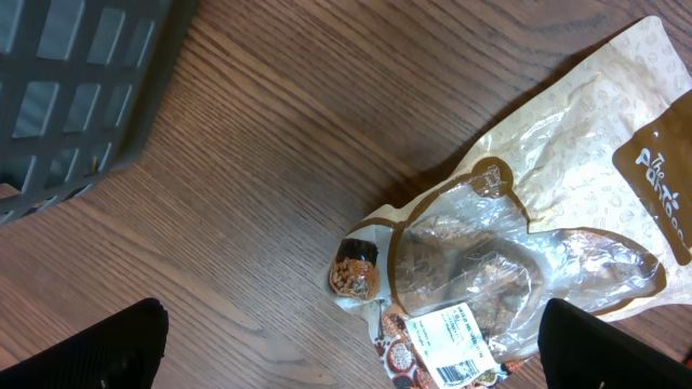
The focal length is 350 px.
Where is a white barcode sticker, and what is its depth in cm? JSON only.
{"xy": [452, 349], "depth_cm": 20.9}
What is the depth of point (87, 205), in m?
0.28
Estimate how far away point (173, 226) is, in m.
0.26
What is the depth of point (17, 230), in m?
0.29
